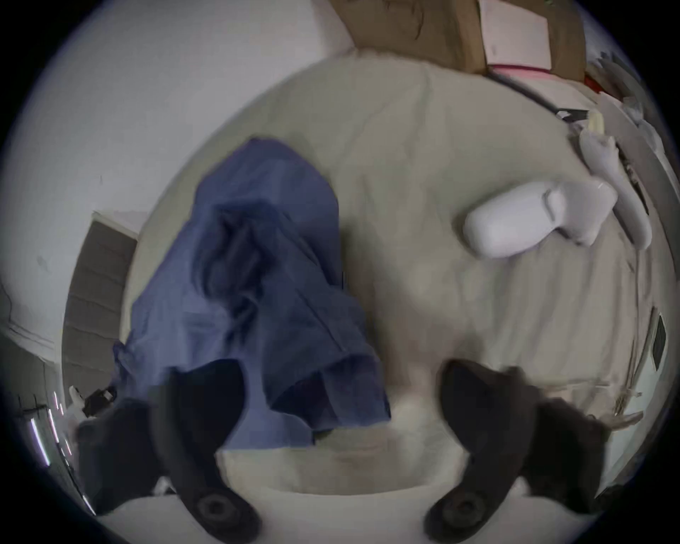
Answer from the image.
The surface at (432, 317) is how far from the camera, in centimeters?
9.7
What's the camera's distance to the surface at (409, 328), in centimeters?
10.1
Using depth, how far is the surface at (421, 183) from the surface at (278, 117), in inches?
11.7
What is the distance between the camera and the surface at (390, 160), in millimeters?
141
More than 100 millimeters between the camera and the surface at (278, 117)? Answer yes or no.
Yes.
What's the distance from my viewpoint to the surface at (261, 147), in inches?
8.3
